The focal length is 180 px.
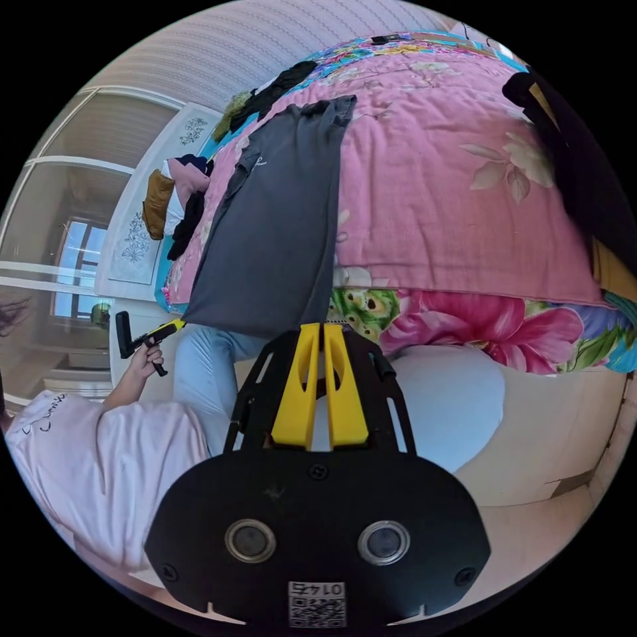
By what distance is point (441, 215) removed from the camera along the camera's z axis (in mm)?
123

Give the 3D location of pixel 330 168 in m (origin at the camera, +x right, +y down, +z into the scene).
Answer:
(0.016, -0.199, 0.189)

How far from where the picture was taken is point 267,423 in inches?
2.42

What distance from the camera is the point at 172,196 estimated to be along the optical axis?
1.560 feet

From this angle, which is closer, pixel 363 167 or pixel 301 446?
pixel 301 446

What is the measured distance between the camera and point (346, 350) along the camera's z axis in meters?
0.094

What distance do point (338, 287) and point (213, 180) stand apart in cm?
71.6

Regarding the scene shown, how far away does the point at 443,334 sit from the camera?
0.156 m

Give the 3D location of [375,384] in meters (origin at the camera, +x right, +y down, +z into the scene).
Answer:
(0.025, 0.026, 0.075)

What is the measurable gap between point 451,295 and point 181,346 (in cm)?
55.5

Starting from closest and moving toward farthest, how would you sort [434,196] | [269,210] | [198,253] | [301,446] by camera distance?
1. [301,446]
2. [434,196]
3. [269,210]
4. [198,253]

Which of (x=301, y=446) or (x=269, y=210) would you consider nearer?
(x=301, y=446)

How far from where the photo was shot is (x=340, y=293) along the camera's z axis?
0.199m

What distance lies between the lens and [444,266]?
5.13 inches

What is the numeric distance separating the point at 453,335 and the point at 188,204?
2.579 feet

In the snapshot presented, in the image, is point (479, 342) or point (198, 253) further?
point (198, 253)

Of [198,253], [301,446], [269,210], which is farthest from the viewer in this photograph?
[198,253]

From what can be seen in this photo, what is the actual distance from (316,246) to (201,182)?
707 mm

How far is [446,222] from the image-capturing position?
121 mm

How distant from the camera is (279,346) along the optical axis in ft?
0.315

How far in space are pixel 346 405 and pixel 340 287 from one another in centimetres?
14.7

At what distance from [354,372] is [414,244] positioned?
13.0 centimetres

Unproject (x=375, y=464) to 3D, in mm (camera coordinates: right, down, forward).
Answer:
(17, 42, 44)
